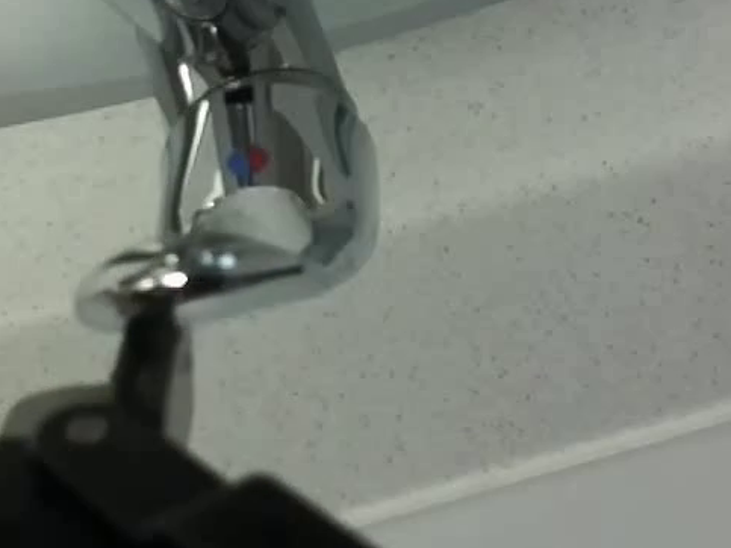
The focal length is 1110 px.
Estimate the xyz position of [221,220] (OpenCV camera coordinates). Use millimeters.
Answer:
(-28, -11, 215)

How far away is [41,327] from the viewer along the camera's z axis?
0.387m

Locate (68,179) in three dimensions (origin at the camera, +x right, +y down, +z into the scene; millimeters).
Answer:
(-92, -29, 337)

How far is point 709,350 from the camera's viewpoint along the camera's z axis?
379mm

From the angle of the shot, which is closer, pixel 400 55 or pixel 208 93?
pixel 208 93

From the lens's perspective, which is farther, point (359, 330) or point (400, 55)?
point (359, 330)

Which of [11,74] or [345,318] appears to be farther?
[345,318]

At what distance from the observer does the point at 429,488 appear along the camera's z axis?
357 mm

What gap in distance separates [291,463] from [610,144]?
16.3cm

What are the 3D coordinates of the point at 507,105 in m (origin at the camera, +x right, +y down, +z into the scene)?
(0.047, -0.057, 0.372)

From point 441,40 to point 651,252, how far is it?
117 mm

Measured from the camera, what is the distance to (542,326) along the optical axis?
1.264 feet

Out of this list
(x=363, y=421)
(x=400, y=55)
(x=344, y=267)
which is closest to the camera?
(x=344, y=267)

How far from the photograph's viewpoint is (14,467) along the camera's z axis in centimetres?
11.5

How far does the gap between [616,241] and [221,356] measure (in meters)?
0.144

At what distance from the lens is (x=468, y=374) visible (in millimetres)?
376

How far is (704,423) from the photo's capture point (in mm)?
375

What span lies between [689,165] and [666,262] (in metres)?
0.043

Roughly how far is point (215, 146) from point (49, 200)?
0.445ft

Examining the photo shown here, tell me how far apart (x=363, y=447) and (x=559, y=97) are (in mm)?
133

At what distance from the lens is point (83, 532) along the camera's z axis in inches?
4.29

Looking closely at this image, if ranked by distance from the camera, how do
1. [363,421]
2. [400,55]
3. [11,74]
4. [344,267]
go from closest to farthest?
[344,267] < [11,74] < [400,55] < [363,421]

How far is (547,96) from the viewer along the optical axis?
14.75 inches
